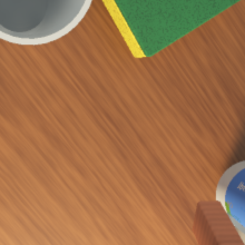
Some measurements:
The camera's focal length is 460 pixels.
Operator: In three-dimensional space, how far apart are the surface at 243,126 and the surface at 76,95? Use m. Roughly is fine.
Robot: 0.14
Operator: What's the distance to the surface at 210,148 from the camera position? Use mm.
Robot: 386
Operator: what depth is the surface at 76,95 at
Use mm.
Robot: 350
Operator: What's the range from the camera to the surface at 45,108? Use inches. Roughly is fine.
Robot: 14
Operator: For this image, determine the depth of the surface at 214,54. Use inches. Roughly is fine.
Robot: 15
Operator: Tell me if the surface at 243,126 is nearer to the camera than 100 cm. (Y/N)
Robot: Y
